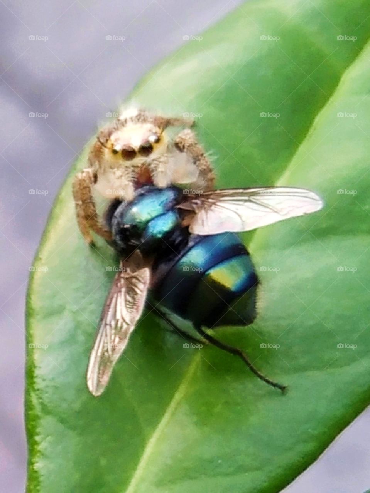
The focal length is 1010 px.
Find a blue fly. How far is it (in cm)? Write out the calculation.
Pixel: (188, 262)
Opposite edges: (87, 374), (288, 187)
Span in the image = sqrt((288 - 87)^2 + (374 - 187)^2) = 275 px
Actual span ≈ 1.3 cm
Depth = focal length * actual span / span in the image = 1010 * 1.3 / 275 = 4.8 cm
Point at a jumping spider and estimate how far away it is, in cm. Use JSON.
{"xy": [137, 163], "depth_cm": 5.2}
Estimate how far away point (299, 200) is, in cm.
4.7
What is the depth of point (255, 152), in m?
0.052
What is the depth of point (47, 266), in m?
0.050
